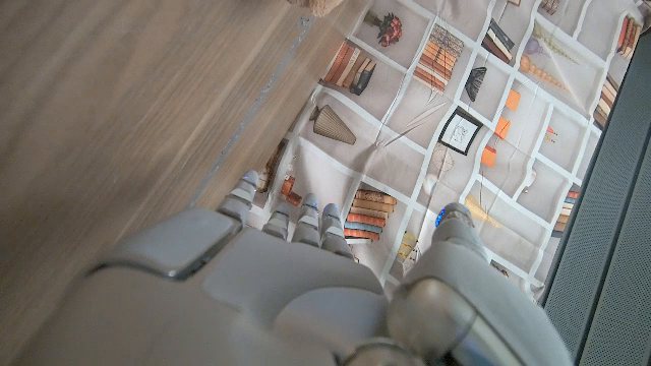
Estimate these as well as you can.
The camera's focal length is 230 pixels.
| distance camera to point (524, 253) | 67 centimeters |
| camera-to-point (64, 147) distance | 12 centimeters |
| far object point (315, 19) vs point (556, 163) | Point (556, 163) |
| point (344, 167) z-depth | 61 centimeters |
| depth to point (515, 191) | 67 centimeters |
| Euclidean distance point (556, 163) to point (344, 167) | 68 centimeters |
